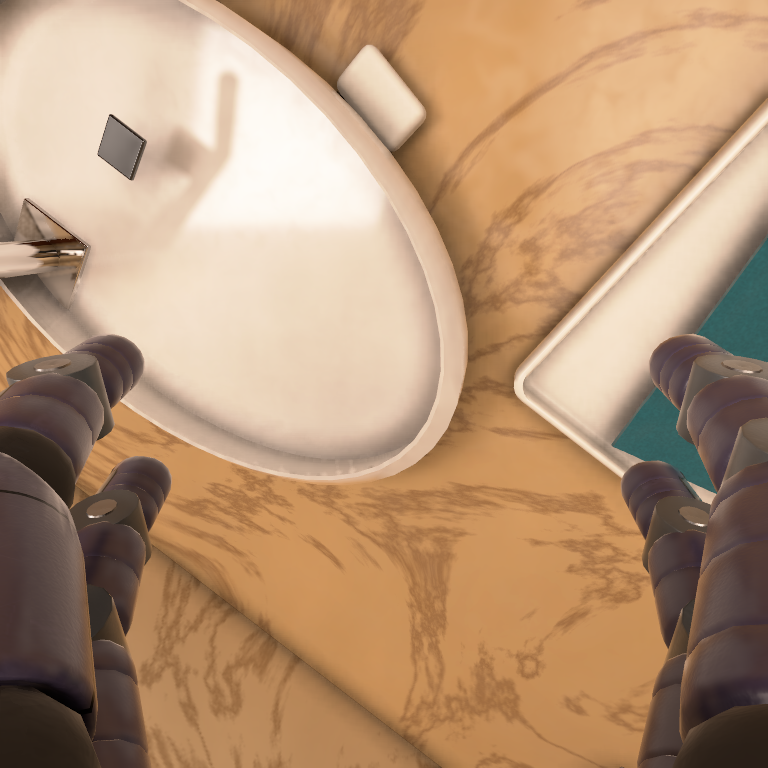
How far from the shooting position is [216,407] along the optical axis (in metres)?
0.55

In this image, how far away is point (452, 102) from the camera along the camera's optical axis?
1.287ft

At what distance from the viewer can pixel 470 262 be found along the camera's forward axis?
43.3 cm

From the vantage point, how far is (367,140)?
0.36 meters

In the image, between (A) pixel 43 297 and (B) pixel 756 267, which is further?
(A) pixel 43 297

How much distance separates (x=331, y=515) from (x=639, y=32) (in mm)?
551

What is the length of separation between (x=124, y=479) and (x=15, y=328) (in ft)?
2.06

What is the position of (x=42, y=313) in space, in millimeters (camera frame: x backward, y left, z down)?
(-527, 388, -80)

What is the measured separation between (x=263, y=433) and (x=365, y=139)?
33.4cm

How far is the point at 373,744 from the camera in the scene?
0.66m

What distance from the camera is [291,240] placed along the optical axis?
454 millimetres

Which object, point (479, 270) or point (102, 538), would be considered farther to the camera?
point (479, 270)

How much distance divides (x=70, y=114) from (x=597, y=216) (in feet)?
1.71

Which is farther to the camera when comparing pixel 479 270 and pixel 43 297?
pixel 43 297

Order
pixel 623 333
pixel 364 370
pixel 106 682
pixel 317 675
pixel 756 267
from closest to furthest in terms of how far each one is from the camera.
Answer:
1. pixel 106 682
2. pixel 756 267
3. pixel 623 333
4. pixel 364 370
5. pixel 317 675

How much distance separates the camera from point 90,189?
0.49 m

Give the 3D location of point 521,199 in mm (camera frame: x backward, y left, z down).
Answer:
(-404, -120, -161)

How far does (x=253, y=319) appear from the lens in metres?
0.50

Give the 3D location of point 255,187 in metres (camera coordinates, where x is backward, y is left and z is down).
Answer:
(-0.445, 0.123, -0.189)

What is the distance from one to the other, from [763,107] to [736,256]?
10.4 cm

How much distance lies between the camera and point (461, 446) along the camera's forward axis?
0.50 meters

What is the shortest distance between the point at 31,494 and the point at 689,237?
44.7 centimetres

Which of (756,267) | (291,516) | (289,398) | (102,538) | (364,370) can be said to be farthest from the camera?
(291,516)
